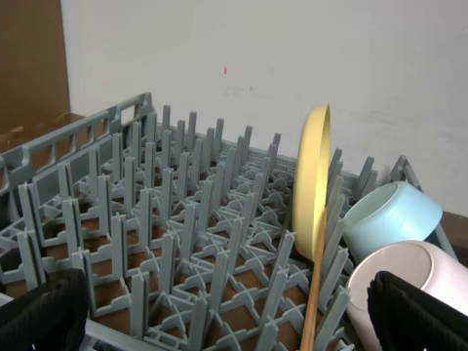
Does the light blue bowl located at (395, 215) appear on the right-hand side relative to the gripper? yes
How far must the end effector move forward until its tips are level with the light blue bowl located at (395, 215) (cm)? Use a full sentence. Ignoring sideways offset, the light blue bowl located at (395, 215) is ahead of the fingertips along the approach axis by 21.5 cm.
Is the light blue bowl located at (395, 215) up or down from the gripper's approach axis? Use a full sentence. In gripper coordinates, the vertical direction toward the light blue bowl located at (395, 215) is down.
